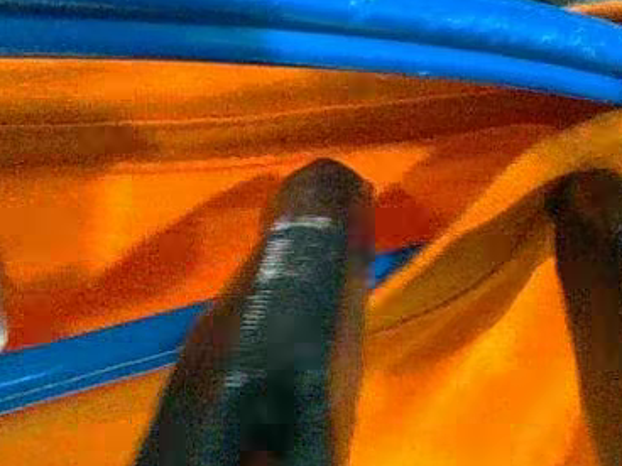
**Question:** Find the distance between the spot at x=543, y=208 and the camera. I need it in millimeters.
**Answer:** Estimated at 95 mm.

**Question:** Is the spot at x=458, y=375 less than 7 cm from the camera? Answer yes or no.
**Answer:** No

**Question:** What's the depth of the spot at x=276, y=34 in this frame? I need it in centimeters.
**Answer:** The spot at x=276, y=34 sits about 6.8 cm away.

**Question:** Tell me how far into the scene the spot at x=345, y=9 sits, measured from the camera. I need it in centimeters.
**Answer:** It's about 6.6 cm away.

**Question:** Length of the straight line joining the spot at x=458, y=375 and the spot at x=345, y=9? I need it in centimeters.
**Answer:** It's about 7.3 cm.

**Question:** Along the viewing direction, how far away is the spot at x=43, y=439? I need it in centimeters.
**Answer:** It's roughly 12.0 cm from the lens.

